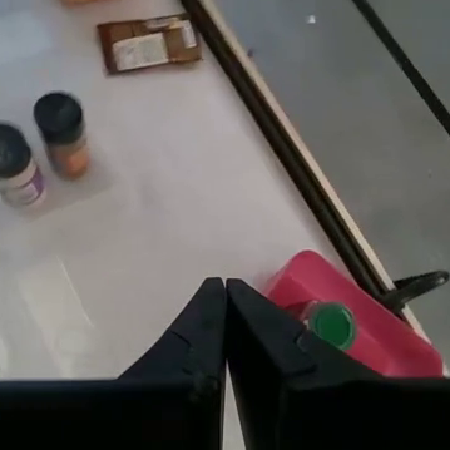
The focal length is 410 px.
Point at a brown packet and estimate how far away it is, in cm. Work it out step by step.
Pixel: (148, 41)
Edge pixels: (103, 49), (197, 35)
Apparent size = sqrt((197 - 103)**2 + (49 - 35)**2) = 95 px
Physical size ~ 12.2 cm
Depth = focal length * physical size / apparent size = 410 * 12.2 / 95 = 52.7 cm
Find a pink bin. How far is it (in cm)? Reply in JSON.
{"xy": [370, 327], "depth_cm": 44.5}
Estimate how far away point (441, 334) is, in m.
1.429
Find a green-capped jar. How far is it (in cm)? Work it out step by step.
Pixel: (329, 326)
Edge pixels: (307, 306), (354, 334)
Apparent size = sqrt((354 - 307)**2 + (334 - 306)**2) = 55 px
Physical size ~ 4.5 cm
Depth = focal length * physical size / apparent size = 410 * 4.5 / 55 = 33.5 cm
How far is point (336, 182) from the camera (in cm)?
153.5
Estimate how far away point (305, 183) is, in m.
0.504
